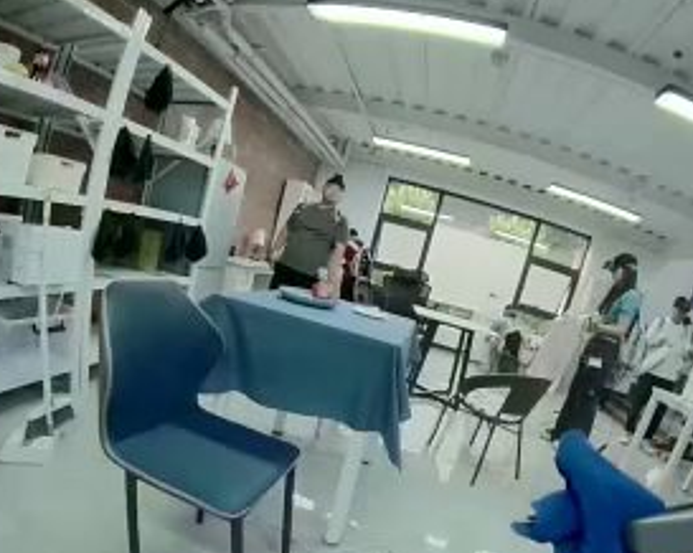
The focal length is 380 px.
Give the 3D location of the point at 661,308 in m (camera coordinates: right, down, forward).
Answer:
(4.853, 0.228, 4.943)

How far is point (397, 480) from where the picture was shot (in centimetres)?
171.1

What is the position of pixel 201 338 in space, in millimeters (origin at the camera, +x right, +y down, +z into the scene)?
(-440, 175, 1122)

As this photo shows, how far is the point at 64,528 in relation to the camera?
904mm

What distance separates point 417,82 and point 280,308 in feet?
11.880

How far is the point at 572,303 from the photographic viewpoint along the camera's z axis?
5.094 metres

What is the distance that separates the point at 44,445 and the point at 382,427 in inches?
53.76

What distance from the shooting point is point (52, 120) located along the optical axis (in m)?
1.906

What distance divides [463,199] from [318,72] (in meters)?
2.610

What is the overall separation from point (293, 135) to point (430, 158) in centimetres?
198.5

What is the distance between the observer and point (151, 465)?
0.773 metres

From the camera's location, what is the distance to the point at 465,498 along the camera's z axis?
1668 millimetres

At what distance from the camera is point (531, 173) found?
198.82 inches

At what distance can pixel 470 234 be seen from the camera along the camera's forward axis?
17.840ft

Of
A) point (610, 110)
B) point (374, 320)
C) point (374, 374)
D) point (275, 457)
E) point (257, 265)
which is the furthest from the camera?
point (257, 265)

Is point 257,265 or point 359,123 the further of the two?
point 359,123

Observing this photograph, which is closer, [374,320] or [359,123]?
[374,320]

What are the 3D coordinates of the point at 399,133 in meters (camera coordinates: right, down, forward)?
(0.699, -1.964, 5.266)

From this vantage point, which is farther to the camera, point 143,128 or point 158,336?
point 143,128

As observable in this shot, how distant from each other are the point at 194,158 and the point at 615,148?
4156mm

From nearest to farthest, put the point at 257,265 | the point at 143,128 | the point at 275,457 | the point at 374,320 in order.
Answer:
the point at 275,457 < the point at 374,320 < the point at 143,128 < the point at 257,265

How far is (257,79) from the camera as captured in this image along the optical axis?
3.822 meters

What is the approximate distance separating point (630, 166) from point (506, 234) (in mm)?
1880
